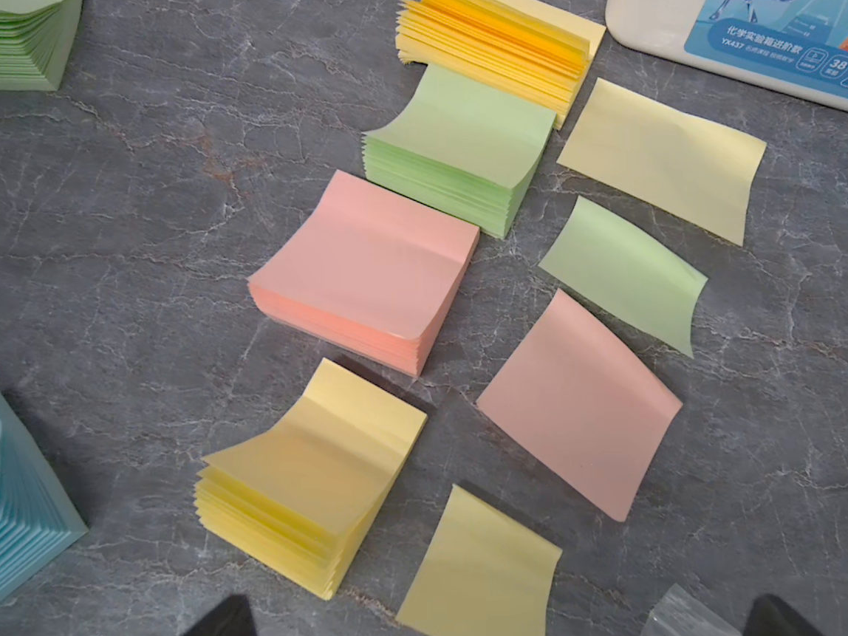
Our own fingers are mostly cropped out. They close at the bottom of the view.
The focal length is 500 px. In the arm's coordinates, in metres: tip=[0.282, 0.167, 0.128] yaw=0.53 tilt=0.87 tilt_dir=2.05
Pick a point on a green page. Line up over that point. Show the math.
Green page: pixel (606, 259)
Spot straight below the gripper: (484, 595)
Offset right in the picture ≈ 0.059 m
Offset up in the picture ≈ 0.144 m
Picture right, in the arm's axes = (cos(yaw), sin(yaw)) = (cos(0.53), sin(0.53)) = (0.863, 0.506)
Picture up, in the arm's axes = (-sin(yaw), cos(yaw)) = (-0.506, 0.863)
Move = offset right × picture right + offset up × picture up = 0.059 × (0.863, 0.506) + 0.144 × (-0.506, 0.863) = (-0.022, 0.154) m
Goal = tip + move = (0.282, 0.167) + (-0.022, 0.154) = (0.260, 0.321) m
Distance to move = √((-0.022)² + 0.154²) = 0.156 m
Lined up before moving (within 0.02 m)? 0.156 ≥ 0.02, so no
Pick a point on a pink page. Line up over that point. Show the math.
Pink page: pixel (577, 401)
Spot straight below the gripper: (484, 595)
Offset right in the picture ≈ 0.040 m
Offset up in the picture ≈ 0.075 m
Picture right, in the arm's axes = (cos(yaw), sin(yaw)) = (cos(0.53), sin(0.53)) = (0.863, 0.506)
Picture up, in the arm's axes = (-sin(yaw), cos(yaw)) = (-0.506, 0.863)
Move = offset right × picture right + offset up × picture up = 0.040 × (0.863, 0.506) + 0.075 × (-0.506, 0.863) = (-0.003, 0.085) m
Goal = tip + move = (0.282, 0.167) + (-0.003, 0.085) = (0.279, 0.252) m
Distance to move = √((-0.003)² + 0.085²) = 0.085 m
Lined up before moving (within 0.02 m)? 0.085 ≥ 0.02, so no
